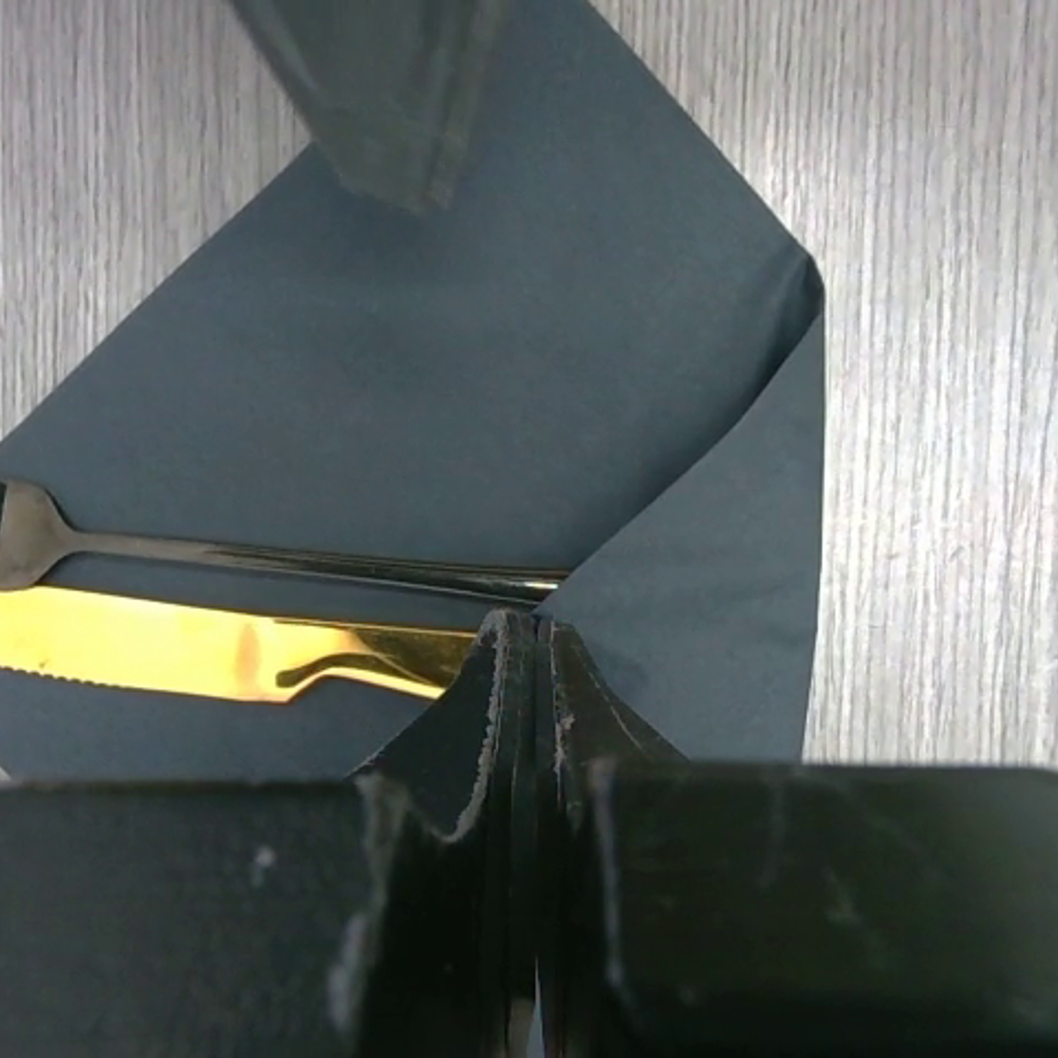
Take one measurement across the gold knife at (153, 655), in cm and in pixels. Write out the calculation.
Physical size ≈ 1.8 cm
Edge pixels: (150, 688), (159, 603)
Apparent size = √((159 - 150)² + (688 - 603)²) = 85 px
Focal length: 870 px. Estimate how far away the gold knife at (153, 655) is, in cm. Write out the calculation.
Depth = focal length · physical size / apparent size = 870 · 1.8 / 85 = 18.4 cm
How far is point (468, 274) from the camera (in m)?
0.17
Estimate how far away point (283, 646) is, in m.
0.18
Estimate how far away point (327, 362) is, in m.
0.18
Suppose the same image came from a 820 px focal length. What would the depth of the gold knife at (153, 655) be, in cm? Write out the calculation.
Depth = focal length · physical size / apparent size = 820 · 1.8 / 85 = 17.4 cm
